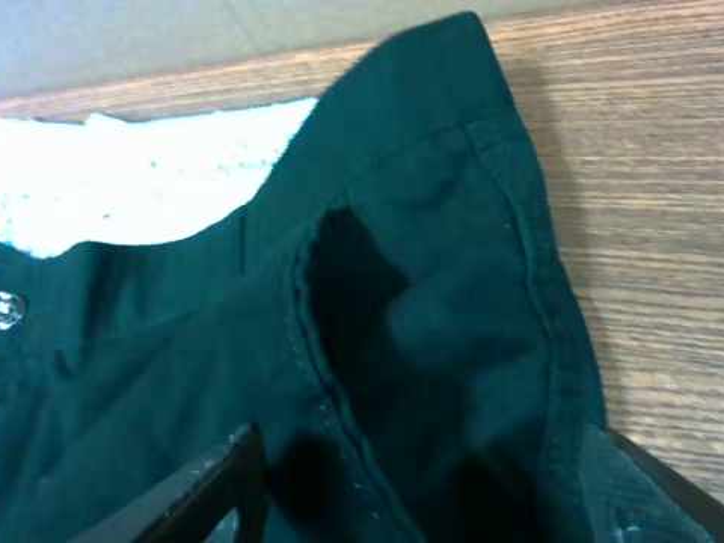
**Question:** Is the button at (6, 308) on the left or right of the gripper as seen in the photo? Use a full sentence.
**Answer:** Measured against the claw, the button at (6, 308) lies left.

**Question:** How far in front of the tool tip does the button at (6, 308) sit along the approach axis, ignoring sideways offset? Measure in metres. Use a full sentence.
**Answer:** Along the gripper's pointing direction, the button at (6, 308) lies ahead of the fingertips by 0.089 m.

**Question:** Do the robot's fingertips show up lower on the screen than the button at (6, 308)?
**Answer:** Yes.

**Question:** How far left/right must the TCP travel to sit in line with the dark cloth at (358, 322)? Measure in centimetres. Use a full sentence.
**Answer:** The side offset from the fingertips to the dark cloth at (358, 322) works out to 2.3 cm left.

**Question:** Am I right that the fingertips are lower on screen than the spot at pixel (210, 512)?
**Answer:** No.

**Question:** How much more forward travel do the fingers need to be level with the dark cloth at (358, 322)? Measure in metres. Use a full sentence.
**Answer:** To be level with the dark cloth at (358, 322), the gripper must still advance 0.051 m.

